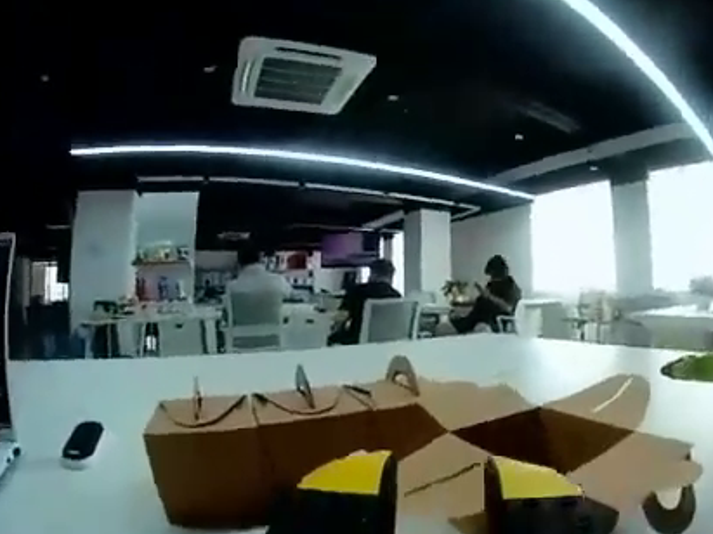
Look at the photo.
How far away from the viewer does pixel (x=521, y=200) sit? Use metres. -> 4.92 metres
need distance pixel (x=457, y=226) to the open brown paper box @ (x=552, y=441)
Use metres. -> 6.04 metres
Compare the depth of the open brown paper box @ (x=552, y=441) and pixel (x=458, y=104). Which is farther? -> Pixel (x=458, y=104)
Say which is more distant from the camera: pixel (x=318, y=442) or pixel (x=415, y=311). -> Pixel (x=415, y=311)
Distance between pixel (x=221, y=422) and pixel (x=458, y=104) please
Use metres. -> 3.35 metres
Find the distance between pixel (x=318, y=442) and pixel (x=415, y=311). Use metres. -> 2.24 metres
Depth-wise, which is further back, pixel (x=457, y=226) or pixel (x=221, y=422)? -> Pixel (x=457, y=226)
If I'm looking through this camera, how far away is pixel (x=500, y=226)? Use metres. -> 5.26 metres
